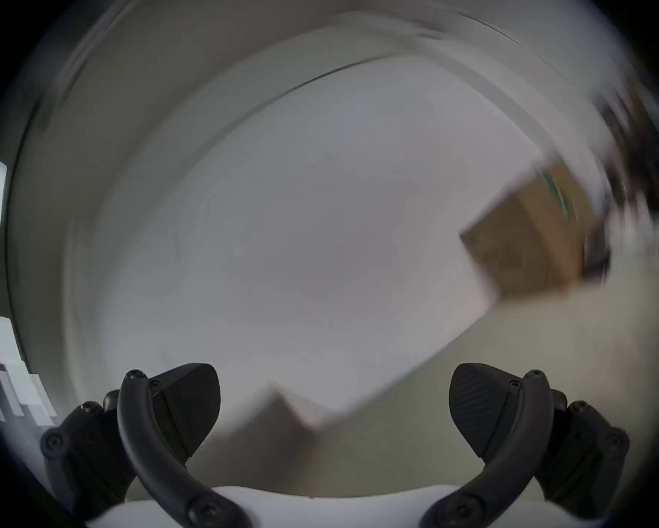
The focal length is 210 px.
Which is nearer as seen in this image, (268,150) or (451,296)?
(451,296)

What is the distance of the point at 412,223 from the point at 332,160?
770 mm

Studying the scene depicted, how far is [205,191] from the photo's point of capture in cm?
177.4

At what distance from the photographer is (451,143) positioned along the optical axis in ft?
4.171

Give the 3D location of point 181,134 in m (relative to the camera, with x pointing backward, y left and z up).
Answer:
(-1.764, 1.787, 1.558)

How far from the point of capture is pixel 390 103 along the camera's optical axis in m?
1.481

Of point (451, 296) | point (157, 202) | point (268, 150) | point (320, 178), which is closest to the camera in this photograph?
point (451, 296)

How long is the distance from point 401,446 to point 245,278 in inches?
53.78

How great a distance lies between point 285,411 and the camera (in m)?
1.057

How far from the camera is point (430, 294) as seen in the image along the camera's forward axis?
111.8 cm

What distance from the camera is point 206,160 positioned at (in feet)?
6.121

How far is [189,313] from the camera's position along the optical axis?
1.529 meters

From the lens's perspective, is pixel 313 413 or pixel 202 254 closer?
pixel 313 413

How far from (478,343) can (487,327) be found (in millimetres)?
167

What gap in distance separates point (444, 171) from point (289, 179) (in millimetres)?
1164

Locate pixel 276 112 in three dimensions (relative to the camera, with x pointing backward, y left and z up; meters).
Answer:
(-1.797, 0.572, 1.622)

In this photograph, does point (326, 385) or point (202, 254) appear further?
point (202, 254)

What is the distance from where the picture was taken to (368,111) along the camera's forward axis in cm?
151.2

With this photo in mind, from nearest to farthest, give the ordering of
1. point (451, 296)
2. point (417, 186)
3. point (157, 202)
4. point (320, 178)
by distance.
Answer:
1. point (451, 296)
2. point (417, 186)
3. point (320, 178)
4. point (157, 202)

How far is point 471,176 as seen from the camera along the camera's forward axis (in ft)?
3.884

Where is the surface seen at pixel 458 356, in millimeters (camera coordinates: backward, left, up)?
(-848, -652, -465)

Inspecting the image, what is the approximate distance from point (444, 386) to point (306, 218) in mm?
1264

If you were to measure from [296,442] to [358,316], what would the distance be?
2.795ft
